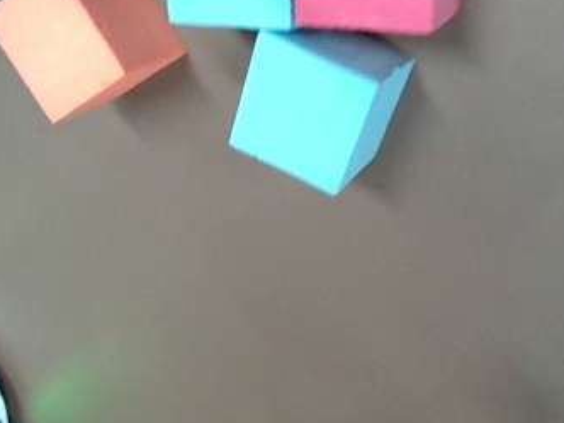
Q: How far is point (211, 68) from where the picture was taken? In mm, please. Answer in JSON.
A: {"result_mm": 384}
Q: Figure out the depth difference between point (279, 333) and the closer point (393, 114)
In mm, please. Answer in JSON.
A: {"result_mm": 92}
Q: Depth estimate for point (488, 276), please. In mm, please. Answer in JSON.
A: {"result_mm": 365}
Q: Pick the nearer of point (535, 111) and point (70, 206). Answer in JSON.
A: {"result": "point (535, 111)"}
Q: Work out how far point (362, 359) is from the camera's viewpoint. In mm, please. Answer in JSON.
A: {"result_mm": 424}
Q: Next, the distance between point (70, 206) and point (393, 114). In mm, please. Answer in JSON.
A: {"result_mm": 241}
